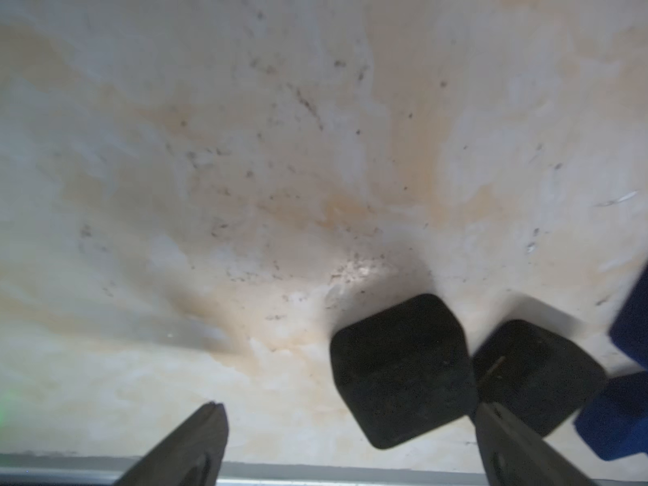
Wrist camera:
Operator: distance from camera to the surface at 427,205, in mm?
Robot: 96
Operator: Tell me the distance from the camera to the surface at 169,331. (Unit: mm)
Robot: 105
Operator: What's the z-distance of the surface at 440,324 from the camera, in mm?
Robot: 101
Operator: Distance from the surface at 246,25 to the surface at 169,331, in mm?
Robot: 97
Operator: Which is nearer to us in this shot, the surface at 568,182 or the surface at 588,16?
Robot: surface at 588,16
Operator: Report the depth value at the surface at 246,25. (Unit: mm)
Robot: 71
Operator: Could you estimate how far the surface at 489,196 is from the camera, in mm?
Robot: 98
